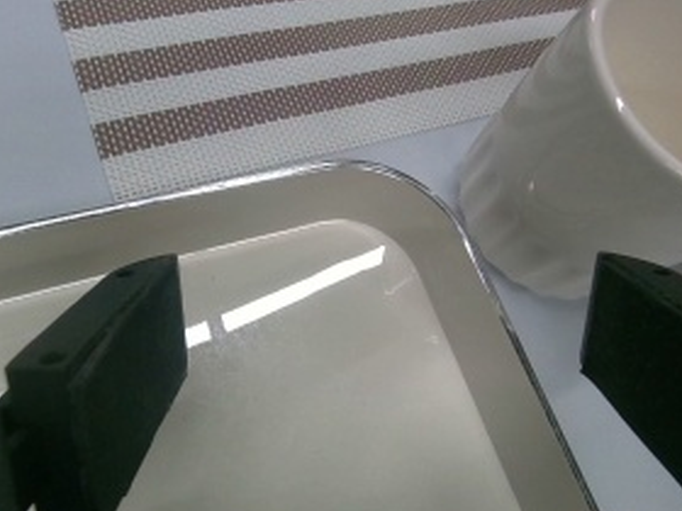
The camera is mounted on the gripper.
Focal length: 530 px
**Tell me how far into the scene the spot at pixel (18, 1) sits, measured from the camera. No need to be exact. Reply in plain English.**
The camera is separated from the spot at pixel (18, 1) by 15 cm.

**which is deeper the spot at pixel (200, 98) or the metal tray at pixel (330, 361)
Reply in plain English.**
Given the spot at pixel (200, 98) and the metal tray at pixel (330, 361), the farther one from the lens is the spot at pixel (200, 98).

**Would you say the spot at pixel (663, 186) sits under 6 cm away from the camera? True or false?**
False.

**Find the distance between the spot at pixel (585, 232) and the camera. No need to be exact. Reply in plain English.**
In camera coordinates, the spot at pixel (585, 232) has a depth of 12 cm.

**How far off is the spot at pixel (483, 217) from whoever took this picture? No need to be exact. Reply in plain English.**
Along the camera's viewing axis, the spot at pixel (483, 217) is 15 cm out.

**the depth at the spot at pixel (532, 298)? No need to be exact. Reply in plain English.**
Along the camera's viewing axis, the spot at pixel (532, 298) is 16 cm out.

